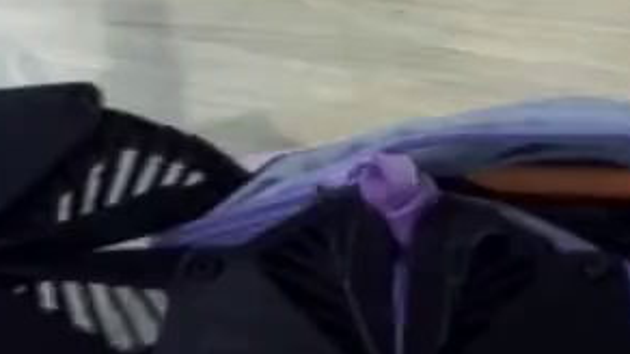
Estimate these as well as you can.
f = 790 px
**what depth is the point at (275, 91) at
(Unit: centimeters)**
Close to 33.0 centimeters.

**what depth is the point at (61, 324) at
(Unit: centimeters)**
Close to 21.0 centimeters.

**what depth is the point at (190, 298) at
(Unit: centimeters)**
Close to 14.5 centimeters.

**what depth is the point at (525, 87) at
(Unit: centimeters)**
Close to 29.6 centimeters.

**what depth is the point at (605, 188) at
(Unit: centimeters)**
Close to 20.7 centimeters.

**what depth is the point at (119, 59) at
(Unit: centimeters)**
Close to 35.5 centimeters.

